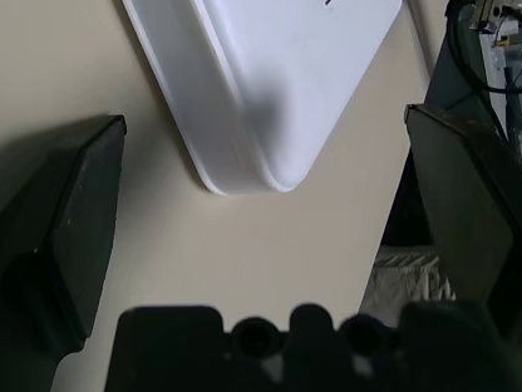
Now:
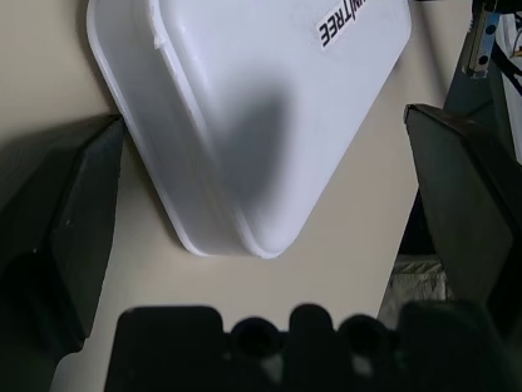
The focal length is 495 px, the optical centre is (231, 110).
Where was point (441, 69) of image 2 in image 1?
[428, 50]
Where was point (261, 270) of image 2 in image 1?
[269, 224]
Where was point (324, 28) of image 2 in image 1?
out of view
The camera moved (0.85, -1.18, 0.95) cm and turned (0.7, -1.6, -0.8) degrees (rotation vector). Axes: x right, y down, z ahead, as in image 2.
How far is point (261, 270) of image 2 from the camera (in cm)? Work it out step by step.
In image 1: (269, 224)
Lens distortion: small
Corrected for the turn = (269, 224) rotated by (-0.7, 1.6, 0.8) degrees = (281, 231)
Disparity in y = 231 − 270 = -39 px
Pixels from centre = 231 − 110 = 121 px
Depth = (focal length × move down − pixels from centre × move ahead) ÷ disparity = (495 × (-1.18) − 121 × 0.95) ÷ (-39) = (-584.1 − 114.95) ÷ (-39) = -699.05 ÷ (-39) = 17.9 cm
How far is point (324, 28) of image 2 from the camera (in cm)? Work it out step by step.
In image 1: out of view, so can't triangulate
Depth ≈ 16.9 cm
